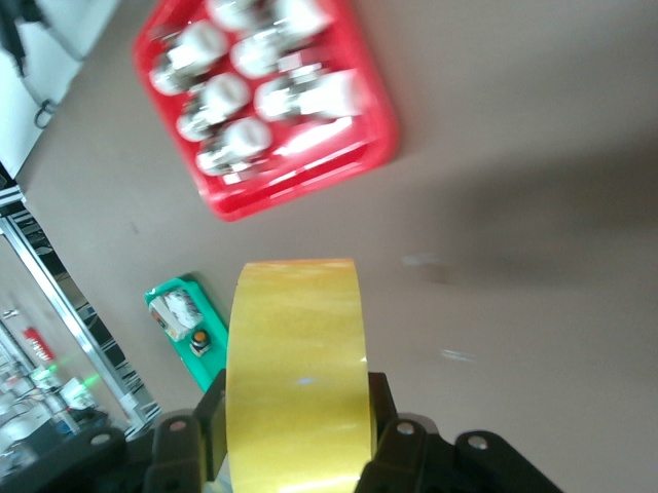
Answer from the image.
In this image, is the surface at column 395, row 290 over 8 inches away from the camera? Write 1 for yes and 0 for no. 1
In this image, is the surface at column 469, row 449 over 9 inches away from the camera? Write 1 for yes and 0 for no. 0
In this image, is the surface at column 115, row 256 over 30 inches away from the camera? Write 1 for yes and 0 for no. 1
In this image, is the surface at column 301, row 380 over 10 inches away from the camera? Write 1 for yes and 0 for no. 0
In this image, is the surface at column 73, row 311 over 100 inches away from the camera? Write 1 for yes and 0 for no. 0
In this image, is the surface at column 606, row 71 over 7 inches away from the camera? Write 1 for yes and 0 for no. 1
